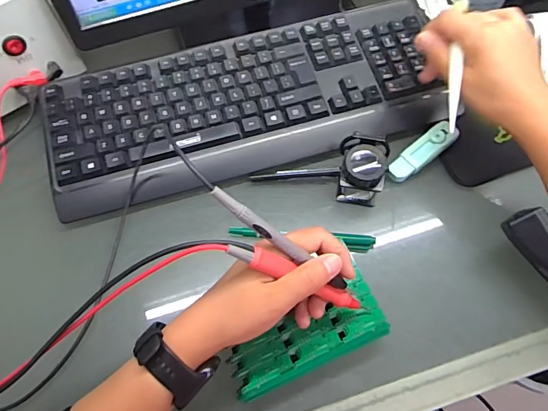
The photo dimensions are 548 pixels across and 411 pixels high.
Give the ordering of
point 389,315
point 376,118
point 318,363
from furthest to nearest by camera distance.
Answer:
point 376,118 → point 389,315 → point 318,363

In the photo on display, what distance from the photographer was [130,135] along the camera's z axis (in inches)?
16.74

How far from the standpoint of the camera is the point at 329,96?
0.442 meters

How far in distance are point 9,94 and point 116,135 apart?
137 mm

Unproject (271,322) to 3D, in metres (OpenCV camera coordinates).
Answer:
(-0.002, 0.082, 0.292)

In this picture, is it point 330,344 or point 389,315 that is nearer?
point 330,344

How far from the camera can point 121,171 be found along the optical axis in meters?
0.412

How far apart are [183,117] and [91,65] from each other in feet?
0.524

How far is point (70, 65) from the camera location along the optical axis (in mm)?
473

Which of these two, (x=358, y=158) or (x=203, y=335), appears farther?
(x=358, y=158)

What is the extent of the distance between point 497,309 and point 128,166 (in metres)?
0.374

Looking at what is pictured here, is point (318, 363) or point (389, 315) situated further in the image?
point (389, 315)

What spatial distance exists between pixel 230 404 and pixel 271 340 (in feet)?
0.197

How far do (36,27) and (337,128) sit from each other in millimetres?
325

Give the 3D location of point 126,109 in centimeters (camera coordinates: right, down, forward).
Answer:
(-15.4, -10.0, 43.3)

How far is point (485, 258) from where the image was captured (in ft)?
1.294

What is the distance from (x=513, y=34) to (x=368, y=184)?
16.9 cm

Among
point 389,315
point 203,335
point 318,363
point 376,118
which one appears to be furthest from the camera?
point 376,118

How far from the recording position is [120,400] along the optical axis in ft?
0.919

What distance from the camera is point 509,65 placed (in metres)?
0.337

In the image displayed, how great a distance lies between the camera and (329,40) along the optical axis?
466 mm

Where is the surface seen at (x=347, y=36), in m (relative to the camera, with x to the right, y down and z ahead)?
(0.083, -0.190, 0.467)

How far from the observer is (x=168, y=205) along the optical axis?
1.385 ft
